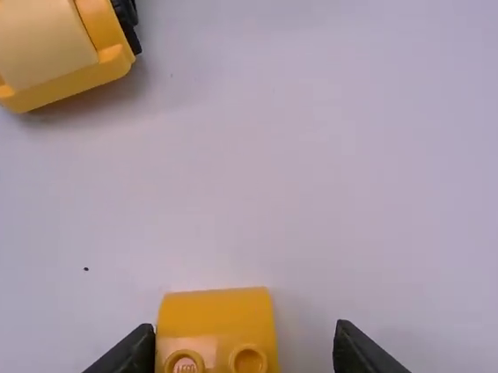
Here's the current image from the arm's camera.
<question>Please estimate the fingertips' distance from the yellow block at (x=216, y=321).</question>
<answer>1.2 cm.</answer>
